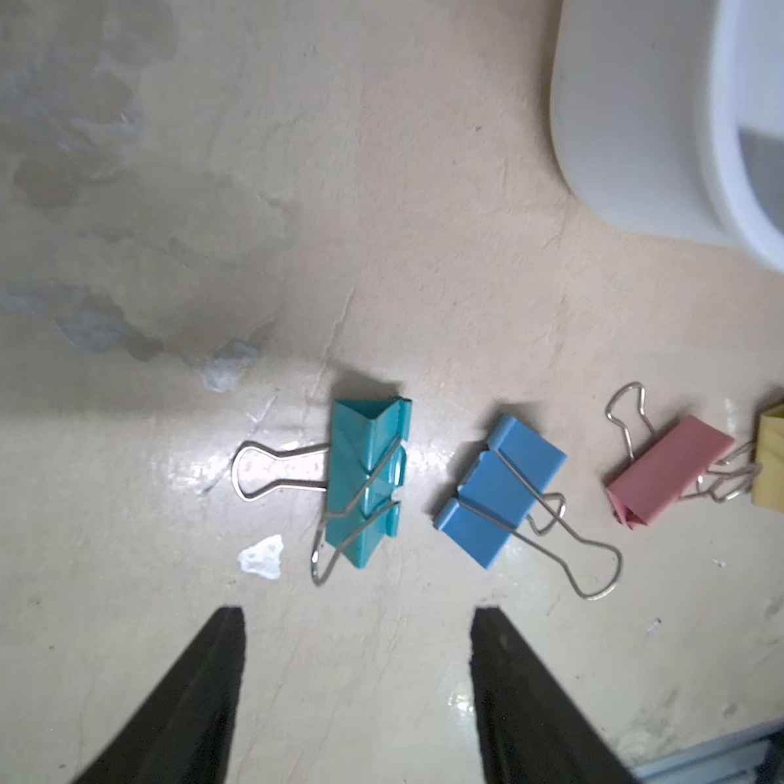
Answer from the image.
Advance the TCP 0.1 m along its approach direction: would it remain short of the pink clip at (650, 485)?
No.
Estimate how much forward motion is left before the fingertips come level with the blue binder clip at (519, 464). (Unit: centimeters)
6.9 cm in the pointing direction.
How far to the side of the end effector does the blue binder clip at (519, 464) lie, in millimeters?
58 mm right.
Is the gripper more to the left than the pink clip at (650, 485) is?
Yes.
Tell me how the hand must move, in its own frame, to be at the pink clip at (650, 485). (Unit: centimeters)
Move the gripper 12.4 cm right, 3.4 cm down and 8.6 cm forward.
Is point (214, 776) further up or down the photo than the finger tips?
Point (214, 776) is further down in the photo.
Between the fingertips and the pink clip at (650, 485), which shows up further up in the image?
The pink clip at (650, 485) is further up in the image.
